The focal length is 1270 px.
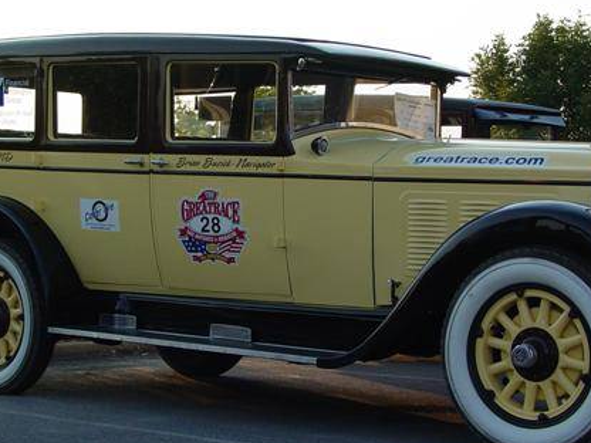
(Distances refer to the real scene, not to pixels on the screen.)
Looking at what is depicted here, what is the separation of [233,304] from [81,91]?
1.55 m

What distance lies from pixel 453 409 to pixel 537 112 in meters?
7.99

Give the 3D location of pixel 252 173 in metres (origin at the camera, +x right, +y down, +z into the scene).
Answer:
(-0.22, -0.24, 6.50)

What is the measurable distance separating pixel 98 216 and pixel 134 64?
87 cm

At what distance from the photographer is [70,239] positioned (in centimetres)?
719

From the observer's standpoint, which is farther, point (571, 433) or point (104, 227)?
point (104, 227)

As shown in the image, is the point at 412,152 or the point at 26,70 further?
the point at 26,70

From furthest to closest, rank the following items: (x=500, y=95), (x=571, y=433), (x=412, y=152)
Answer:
1. (x=500, y=95)
2. (x=412, y=152)
3. (x=571, y=433)

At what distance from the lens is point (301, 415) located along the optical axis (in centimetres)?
678

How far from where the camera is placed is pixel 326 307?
643 cm

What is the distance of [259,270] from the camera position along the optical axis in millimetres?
6567

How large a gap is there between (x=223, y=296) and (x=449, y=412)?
138 centimetres

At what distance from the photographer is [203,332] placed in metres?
6.85

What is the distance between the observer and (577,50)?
36.0 m

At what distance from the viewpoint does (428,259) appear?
615 centimetres

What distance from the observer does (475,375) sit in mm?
5647

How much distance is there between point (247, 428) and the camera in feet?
20.7

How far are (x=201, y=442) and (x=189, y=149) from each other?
166 centimetres

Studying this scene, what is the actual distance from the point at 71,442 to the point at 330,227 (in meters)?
1.64

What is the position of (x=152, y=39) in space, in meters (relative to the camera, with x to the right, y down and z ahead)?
(-0.78, -1.00, 6.93)

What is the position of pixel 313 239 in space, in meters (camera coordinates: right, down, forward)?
(0.09, 0.09, 6.38)

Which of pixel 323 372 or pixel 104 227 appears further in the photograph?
pixel 323 372

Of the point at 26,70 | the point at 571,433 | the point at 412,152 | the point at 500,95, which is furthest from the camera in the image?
the point at 500,95
